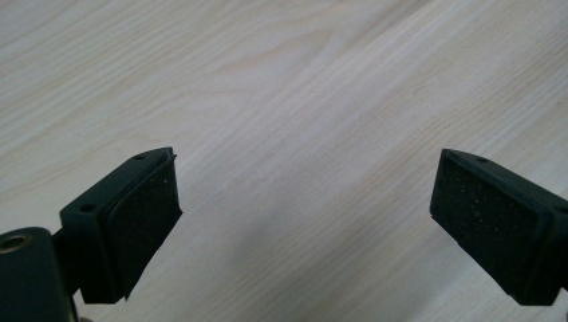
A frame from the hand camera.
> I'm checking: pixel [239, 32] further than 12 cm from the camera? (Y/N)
Y
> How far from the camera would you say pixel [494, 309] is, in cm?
11.1 cm
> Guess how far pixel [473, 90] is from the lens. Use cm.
14.3 cm
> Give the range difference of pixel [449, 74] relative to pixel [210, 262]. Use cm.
2.0 cm
